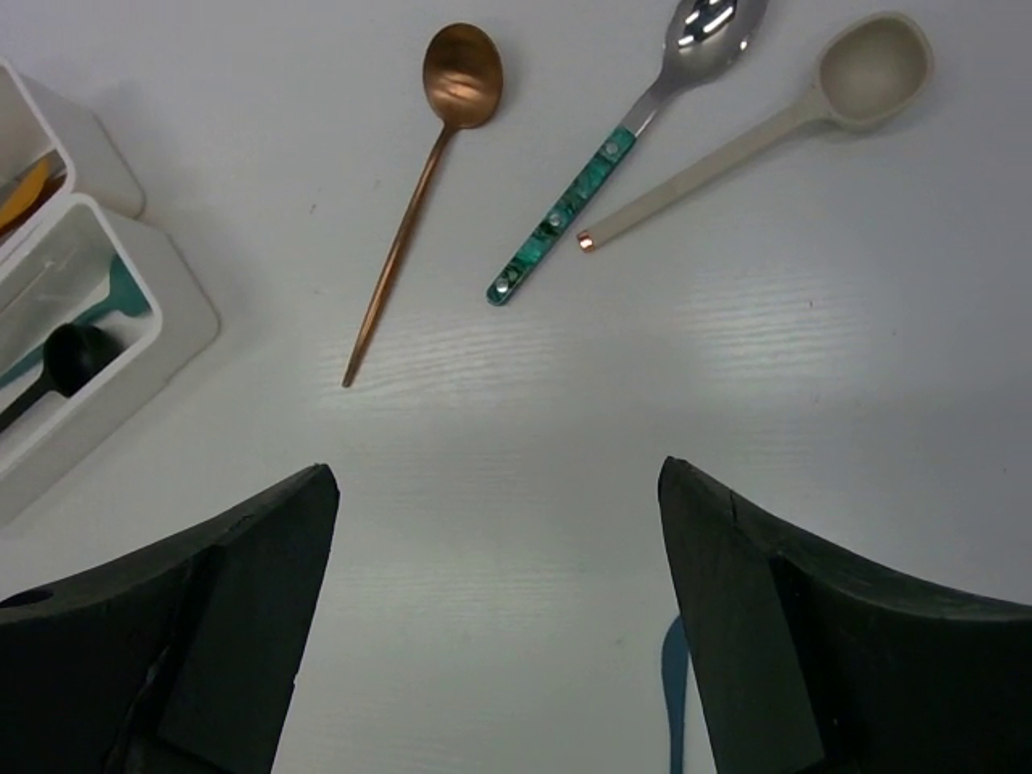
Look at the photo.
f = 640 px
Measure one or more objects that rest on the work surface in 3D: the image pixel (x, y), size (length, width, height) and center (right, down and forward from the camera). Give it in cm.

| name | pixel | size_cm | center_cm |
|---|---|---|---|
| beige measuring spoon | [874, 70] | [17.3, 4.3, 2.7] | [11.3, -11.1, 31.2] |
| copper spoon | [461, 70] | [19.7, 4.4, 2.5] | [-4.6, -9.4, 35.4] |

